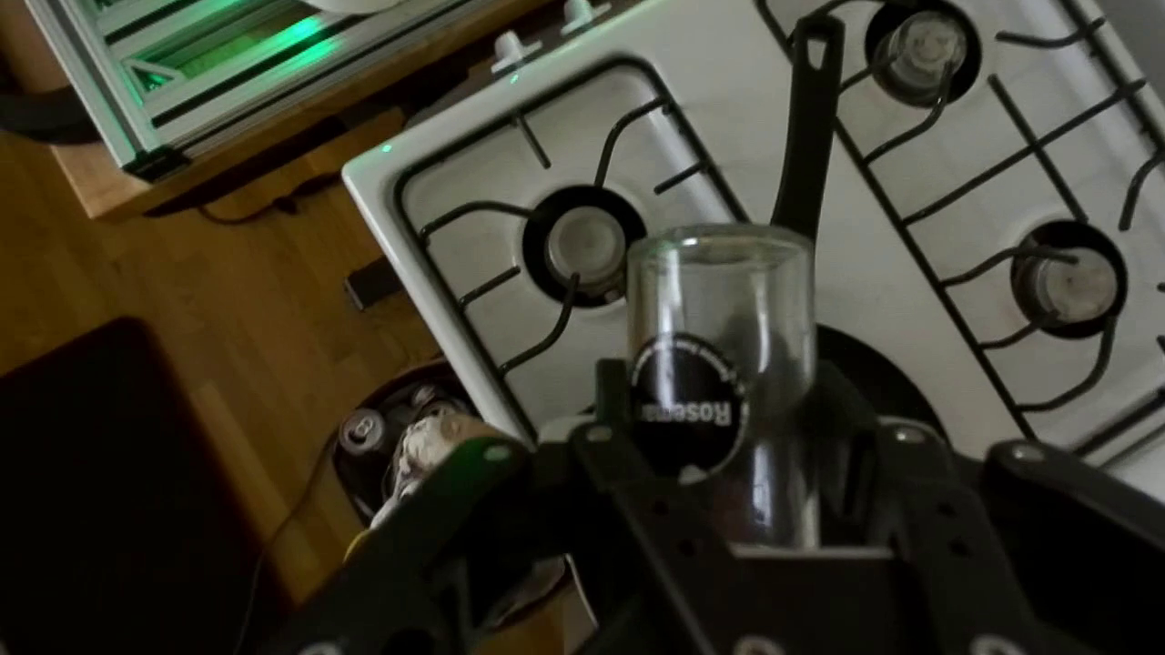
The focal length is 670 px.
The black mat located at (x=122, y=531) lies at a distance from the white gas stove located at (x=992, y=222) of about 1587mm.
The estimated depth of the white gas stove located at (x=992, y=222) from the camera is 532mm.
